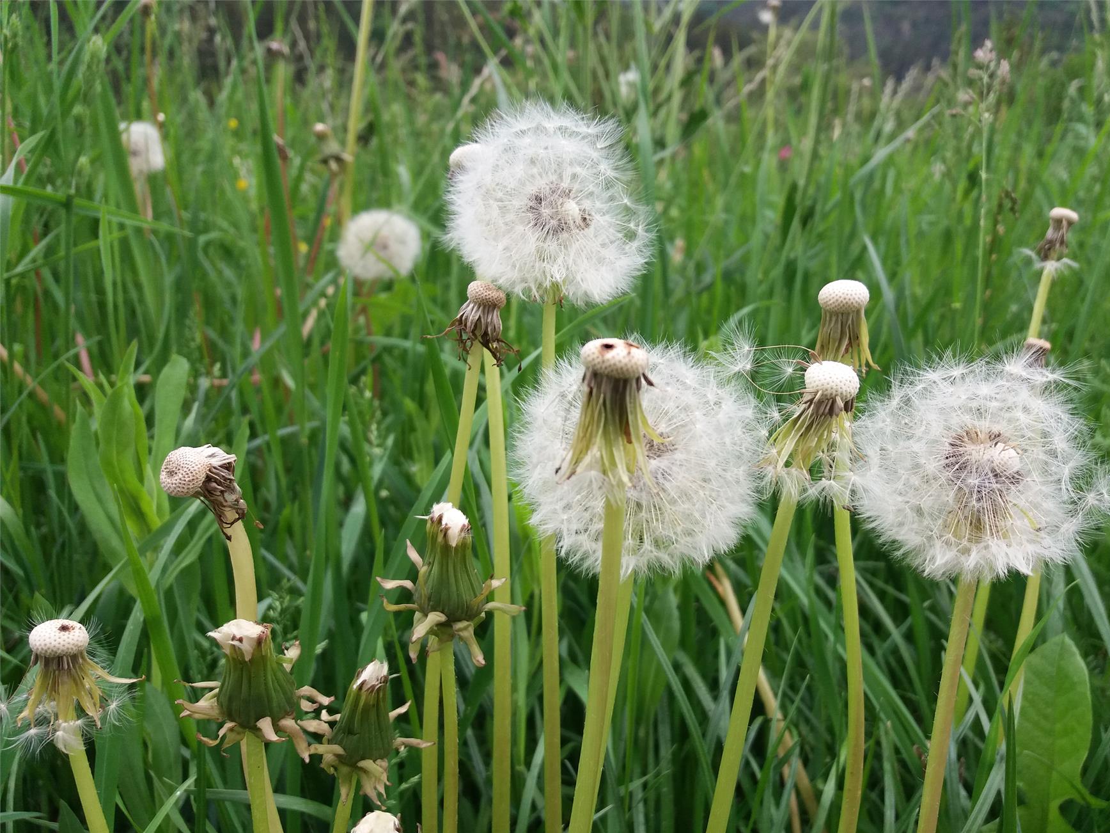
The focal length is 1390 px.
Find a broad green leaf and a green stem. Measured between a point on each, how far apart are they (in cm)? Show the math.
Broad green leaf: pixel (1052, 748), depth ≈ 30.1 cm
Green stem: pixel (464, 424), depth ≈ 25.3 cm
Offset in the image plane ≈ 14.1 cm
Depth offset = 30.1 - 25.3 = 4.8 cm
Straight-line distance = √(offset in the image plane² + depth offset²) = √(14.1² + 4.8²) = 14.9 cm
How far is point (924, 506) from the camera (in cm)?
25.6
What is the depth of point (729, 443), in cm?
25.0
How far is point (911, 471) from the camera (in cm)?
26.2
